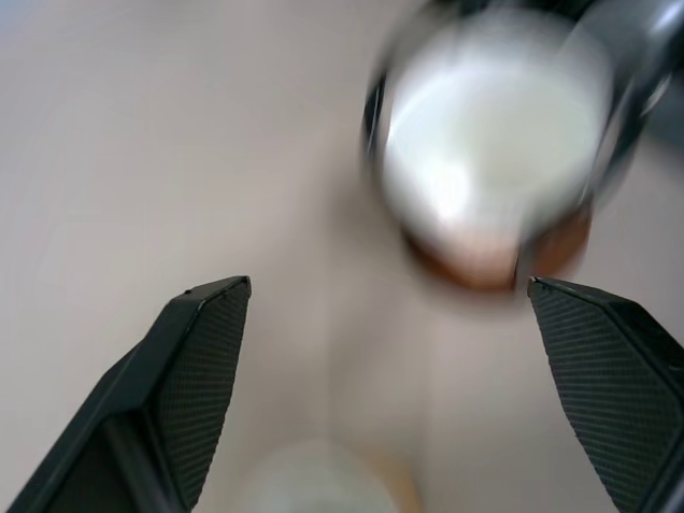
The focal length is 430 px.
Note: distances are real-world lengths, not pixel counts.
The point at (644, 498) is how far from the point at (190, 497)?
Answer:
Approximately 7.2 cm.
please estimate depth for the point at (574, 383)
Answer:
The depth is 8.5 cm.
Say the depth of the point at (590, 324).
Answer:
It's about 7.9 cm away.
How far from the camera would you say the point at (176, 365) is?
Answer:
That's 6.4 cm.
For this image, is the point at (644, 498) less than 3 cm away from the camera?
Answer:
No
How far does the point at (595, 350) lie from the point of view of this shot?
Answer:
Close to 7.7 cm.
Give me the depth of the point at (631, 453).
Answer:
Around 6.7 cm.
